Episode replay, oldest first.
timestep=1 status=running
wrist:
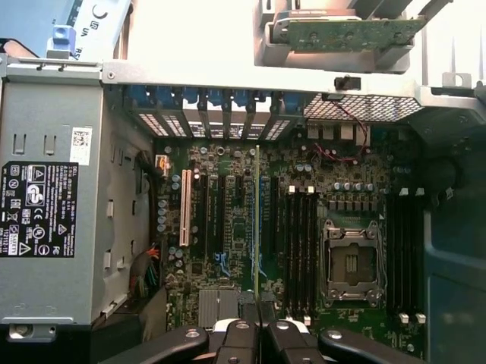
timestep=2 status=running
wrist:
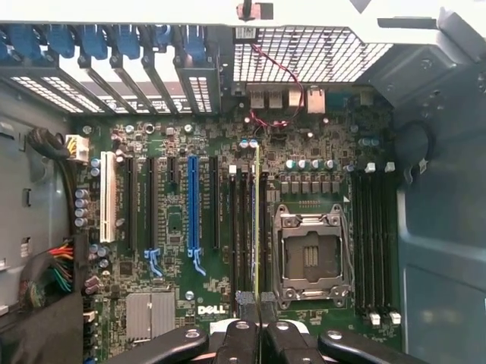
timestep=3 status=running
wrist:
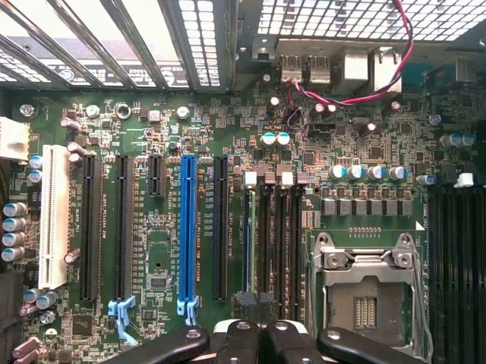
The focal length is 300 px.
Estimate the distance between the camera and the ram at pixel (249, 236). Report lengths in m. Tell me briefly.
Estimated at 0.183 meters.
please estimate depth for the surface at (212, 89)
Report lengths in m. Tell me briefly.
The camera is 0.192 meters from the surface at (212, 89).
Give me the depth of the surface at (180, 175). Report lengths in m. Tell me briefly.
It's about 0.188 meters away.
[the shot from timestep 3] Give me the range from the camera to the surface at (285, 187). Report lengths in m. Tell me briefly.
It's 0.185 meters away.
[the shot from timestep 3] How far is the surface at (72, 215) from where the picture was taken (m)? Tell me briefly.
It's roughly 0.192 meters from the lens.
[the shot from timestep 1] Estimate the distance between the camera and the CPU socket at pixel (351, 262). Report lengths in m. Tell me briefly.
Around 0.355 meters.
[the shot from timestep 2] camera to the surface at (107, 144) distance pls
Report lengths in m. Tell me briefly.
Around 0.300 meters.
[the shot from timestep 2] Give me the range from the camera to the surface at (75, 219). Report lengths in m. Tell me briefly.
I'd estimate 0.292 meters.
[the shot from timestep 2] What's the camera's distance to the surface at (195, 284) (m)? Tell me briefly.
Its depth is about 0.296 meters.
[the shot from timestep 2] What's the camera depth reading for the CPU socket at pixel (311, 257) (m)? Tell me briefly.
It's about 0.301 meters away.
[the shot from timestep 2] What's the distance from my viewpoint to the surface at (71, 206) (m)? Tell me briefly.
Around 0.292 meters.
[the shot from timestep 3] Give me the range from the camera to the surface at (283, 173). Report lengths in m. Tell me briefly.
About 0.181 meters from the camera.
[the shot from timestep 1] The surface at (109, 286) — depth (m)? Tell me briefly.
Close to 0.231 meters.
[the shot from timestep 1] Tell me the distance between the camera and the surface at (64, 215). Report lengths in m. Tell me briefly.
It's roughly 0.200 meters from the lens.
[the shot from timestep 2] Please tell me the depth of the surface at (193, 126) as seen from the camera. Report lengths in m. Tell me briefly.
Maybe 0.306 meters.
